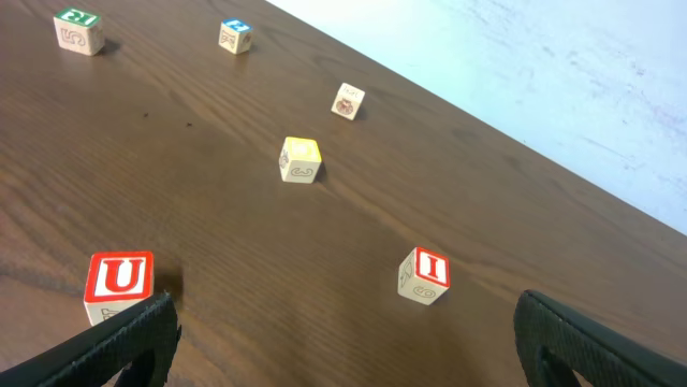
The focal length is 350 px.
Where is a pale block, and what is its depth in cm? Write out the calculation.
Position in the image: (349, 96)
Edge pixels: (341, 116), (354, 87)
Size in the image = √((354 − 341)² + (116 − 87)²) = 32 px
Real size ≈ 3.8 cm
Depth = focal length × real size ÷ size in the image = 350 × 3.8 ÷ 32 = 41.6 cm
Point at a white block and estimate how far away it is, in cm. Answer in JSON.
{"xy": [77, 23], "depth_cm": 32.8}
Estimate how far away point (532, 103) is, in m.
0.555
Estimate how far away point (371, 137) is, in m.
0.429
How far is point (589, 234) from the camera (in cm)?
45.5
